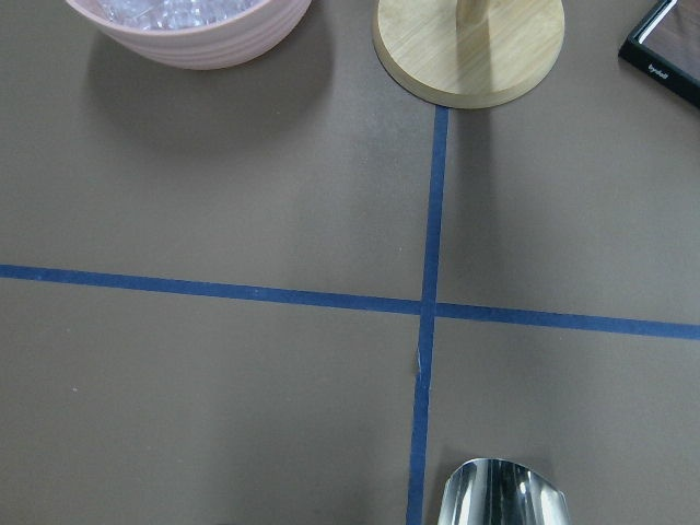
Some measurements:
(1) Checking: how far is the spot at (631, 439) from the spot at (338, 343) (centimetres)?
Solution: They're about 20.1 cm apart.
(2) How far does the camera sit from the spot at (338, 343) (centimetres)?
Solution: It's about 35.3 cm away.
(3) Estimate the distance between the camera and the spot at (327, 177). (Unit: centimetres)
Solution: Somewhere near 38.3 cm.
(4) Please tell me the depth of the spot at (557, 168) as seen from the camera. (Unit: centimetres)
Solution: Roughly 37.4 cm from the viewpoint.
